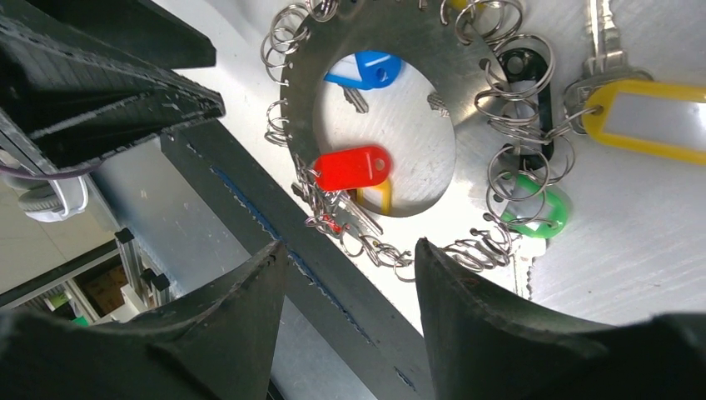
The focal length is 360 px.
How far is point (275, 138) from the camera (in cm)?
24.9
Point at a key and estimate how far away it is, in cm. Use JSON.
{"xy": [606, 68], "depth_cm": 11.7}
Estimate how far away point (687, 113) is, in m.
0.109
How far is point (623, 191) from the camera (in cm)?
13.0
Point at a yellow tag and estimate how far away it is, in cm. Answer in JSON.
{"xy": [648, 121], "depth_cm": 11.5}
